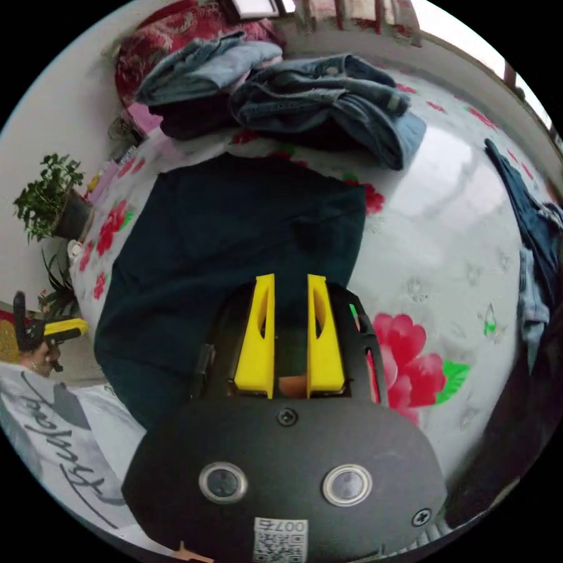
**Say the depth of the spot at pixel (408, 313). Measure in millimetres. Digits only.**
235

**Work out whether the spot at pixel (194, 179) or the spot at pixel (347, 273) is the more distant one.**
spot at pixel (194, 179)

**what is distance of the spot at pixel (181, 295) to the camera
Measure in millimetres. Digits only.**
297

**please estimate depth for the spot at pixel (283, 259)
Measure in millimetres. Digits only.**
284

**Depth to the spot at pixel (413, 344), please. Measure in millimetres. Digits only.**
221

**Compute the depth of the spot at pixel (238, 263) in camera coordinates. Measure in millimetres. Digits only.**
299

